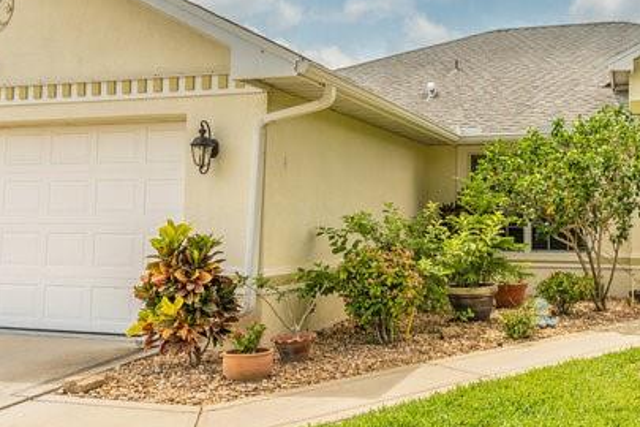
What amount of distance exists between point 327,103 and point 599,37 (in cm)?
1146

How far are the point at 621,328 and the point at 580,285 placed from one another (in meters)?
1.68

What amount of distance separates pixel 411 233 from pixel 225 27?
355 centimetres

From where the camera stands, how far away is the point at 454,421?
501 centimetres

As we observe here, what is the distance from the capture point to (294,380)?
6.61 m

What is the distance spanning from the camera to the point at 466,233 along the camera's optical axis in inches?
359

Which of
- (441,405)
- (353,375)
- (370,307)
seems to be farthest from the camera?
(370,307)

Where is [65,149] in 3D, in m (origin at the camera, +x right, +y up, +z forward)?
(-2.99, 0.81, 9.14)

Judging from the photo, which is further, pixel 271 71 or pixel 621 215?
pixel 621 215

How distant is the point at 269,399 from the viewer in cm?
600

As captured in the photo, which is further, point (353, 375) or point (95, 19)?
point (95, 19)

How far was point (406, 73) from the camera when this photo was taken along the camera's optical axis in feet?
53.2

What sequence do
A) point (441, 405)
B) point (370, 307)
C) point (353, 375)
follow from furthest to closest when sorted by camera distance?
point (370, 307), point (353, 375), point (441, 405)

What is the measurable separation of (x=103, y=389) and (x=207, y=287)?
1.20 m

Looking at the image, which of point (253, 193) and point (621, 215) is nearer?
point (253, 193)

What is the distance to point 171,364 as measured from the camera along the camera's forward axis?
7.25 metres

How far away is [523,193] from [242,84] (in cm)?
459

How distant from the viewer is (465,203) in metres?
10.3

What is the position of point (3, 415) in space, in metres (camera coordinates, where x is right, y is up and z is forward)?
(-2.31, -1.51, 5.90)

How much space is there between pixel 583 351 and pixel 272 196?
3.84 m

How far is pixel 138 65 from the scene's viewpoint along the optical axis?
8361mm

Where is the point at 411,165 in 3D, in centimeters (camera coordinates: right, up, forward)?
(176, 90, 1265)

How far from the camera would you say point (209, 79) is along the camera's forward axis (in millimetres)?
7960
